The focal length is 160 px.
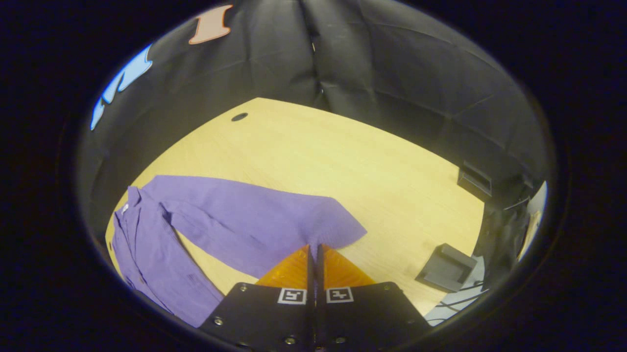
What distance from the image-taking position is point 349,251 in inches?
5.84

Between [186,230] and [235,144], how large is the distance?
0.223 metres

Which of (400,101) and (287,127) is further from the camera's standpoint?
(400,101)

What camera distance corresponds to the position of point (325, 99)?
0.582 meters

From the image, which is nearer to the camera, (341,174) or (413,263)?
(413,263)

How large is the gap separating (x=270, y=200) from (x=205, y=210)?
112mm

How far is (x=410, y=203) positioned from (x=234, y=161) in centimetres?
29.7

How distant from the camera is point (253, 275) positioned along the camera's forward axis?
13.3 centimetres

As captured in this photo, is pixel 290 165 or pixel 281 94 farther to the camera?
pixel 281 94

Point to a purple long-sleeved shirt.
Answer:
(152, 249)

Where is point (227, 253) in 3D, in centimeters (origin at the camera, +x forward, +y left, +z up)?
(15.1, 10.7, -10.3)

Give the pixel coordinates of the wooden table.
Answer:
[343, 156]

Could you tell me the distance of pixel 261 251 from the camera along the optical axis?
0.156 m

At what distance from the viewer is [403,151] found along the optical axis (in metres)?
0.239

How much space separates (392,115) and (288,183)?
48.6cm

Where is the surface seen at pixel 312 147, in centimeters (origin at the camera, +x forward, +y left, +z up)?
(26.5, 0.4, 6.3)

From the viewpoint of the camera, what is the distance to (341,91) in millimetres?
511

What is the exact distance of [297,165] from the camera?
0.240 metres

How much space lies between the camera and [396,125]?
490mm
